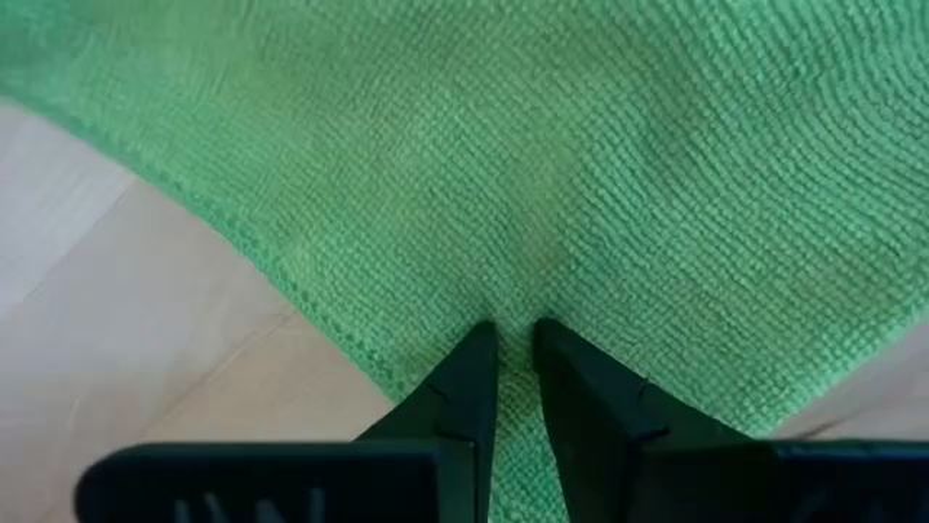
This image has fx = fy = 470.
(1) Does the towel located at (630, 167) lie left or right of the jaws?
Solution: For the towel located at (630, 167), it's right.
